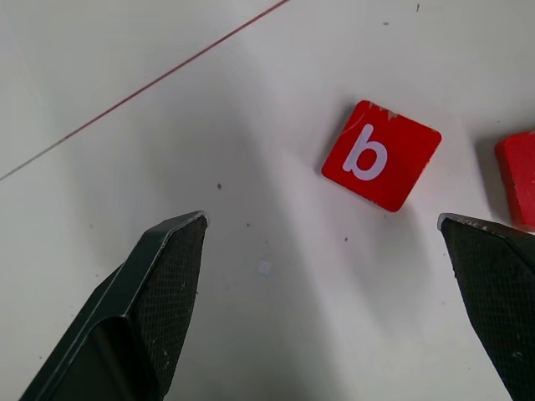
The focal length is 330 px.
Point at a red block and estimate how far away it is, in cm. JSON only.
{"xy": [381, 152], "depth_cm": 12.0}
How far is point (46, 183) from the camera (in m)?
0.163
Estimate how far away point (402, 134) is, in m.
0.118
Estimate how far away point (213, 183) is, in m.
0.142
